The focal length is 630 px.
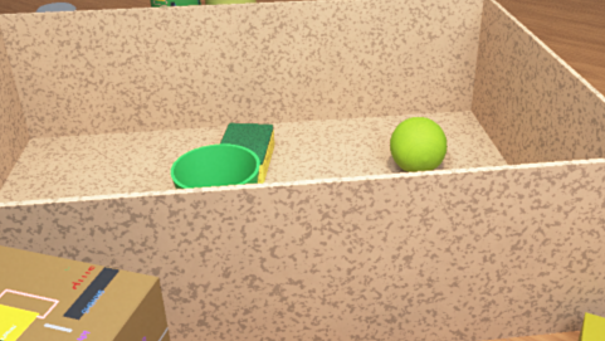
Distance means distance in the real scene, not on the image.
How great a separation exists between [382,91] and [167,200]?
0.473 meters

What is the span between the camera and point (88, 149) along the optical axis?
81.0cm

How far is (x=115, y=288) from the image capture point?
30.3 centimetres

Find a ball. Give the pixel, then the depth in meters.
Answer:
(418, 145), 0.698 meters

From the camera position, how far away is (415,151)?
69.9 cm

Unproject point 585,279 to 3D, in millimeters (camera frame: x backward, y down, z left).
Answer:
(-506, 87, -228)

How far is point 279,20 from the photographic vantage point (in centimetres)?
77.6

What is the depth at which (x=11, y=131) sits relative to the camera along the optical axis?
777 mm

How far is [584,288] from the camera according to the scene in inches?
20.14

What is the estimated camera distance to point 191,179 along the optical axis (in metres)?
0.651

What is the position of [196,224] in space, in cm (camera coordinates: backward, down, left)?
(-44.3, 3.6, 7.2)

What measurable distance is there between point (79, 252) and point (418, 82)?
0.528 m

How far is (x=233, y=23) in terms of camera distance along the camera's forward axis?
0.773 meters
